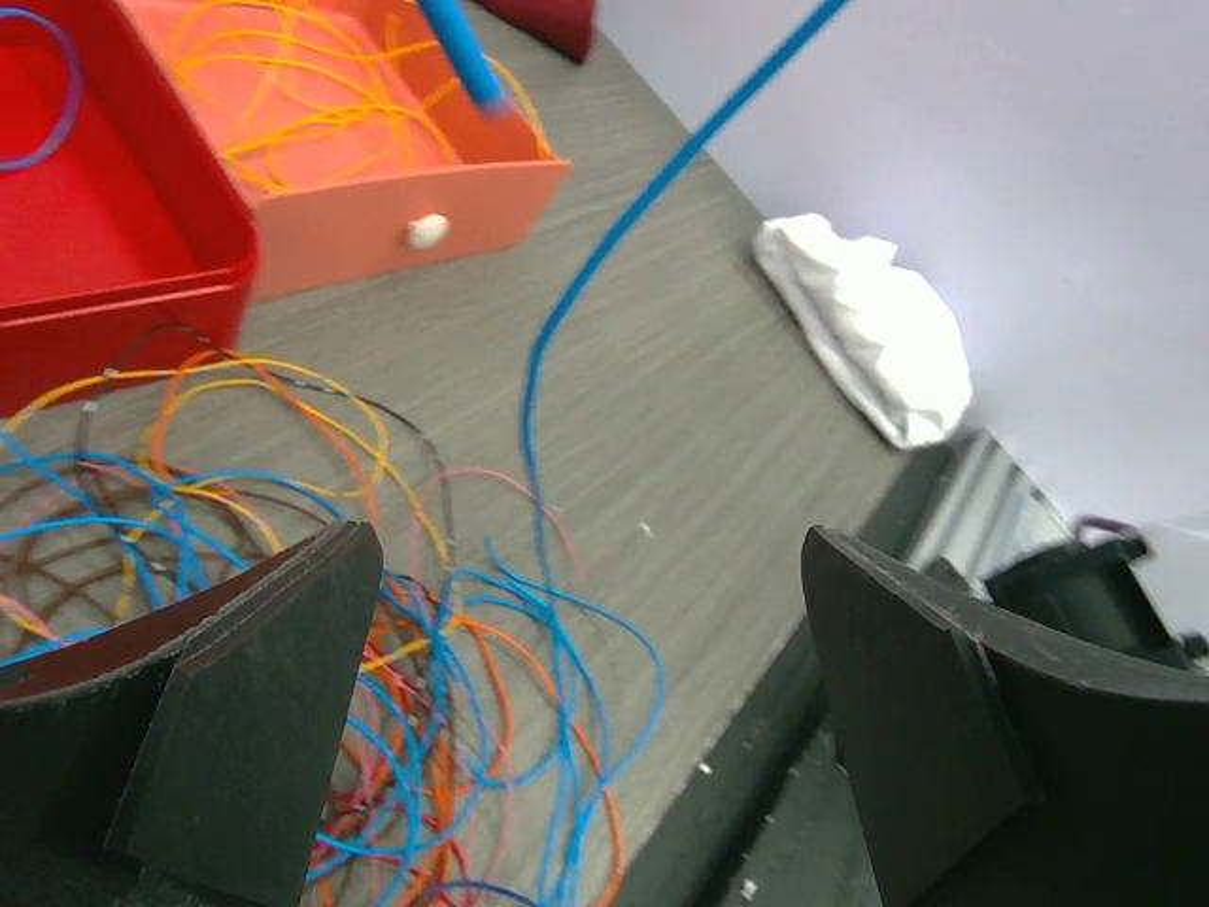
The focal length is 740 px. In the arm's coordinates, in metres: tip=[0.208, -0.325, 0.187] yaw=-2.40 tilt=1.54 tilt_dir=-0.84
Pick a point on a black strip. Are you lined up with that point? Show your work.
Black strip: at (690, 858)
Where the gripper would land if it went straight down: (370, 746)
Error right in the image ~ 0.154 m
Error up in the image ~ -0.018 m
Image right, in the arm's axes = (cos(yaw), sin(yaw)) = (cos(-2.40), sin(-2.40)) = (-0.737, -0.675)
Image up, in the arm's axes = (-sin(yaw), cos(yaw)) = (0.675, -0.737)
Move = error right * image right + error up * image up = 0.154 * (-0.737, -0.675) + (-0.018) * (0.675, -0.737) = (-0.126, -0.091) m
Goal = tip + move = (0.208, -0.325) + (-0.126, -0.091) = (0.082, -0.416) m
Length of the move = sqrt((-0.126)**2 + (-0.091)**2) = 0.155 m
Lined up (within 0.02 m)? 0.155 >= 0.02, so no
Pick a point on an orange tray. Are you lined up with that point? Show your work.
Orange tray: at (337, 197)
Where the gripper would land if it went straight down: (370, 746)
Error right in the image ~ -0.069 m
Error up in the image ~ 0.202 m
Image right, in the arm's axes = (cos(yaw), sin(yaw)) = (cos(-2.40), sin(-2.40)) = (-0.737, -0.675)
Image up, in the arm's axes = (-sin(yaw), cos(yaw)) = (0.675, -0.737)
Move = error right * image right + error up * image up = -0.069 * (-0.737, -0.675) + 0.202 * (0.675, -0.737) = (0.187, -0.102) m
Goal = tip + move = (0.208, -0.325) + (0.187, -0.102) = (0.395, -0.427) m
Length of the move = sqrt(0.187**2 + (-0.102)**2) = 0.213 m
Lined up (within 0.02 m)? 0.213 >= 0.02, so no
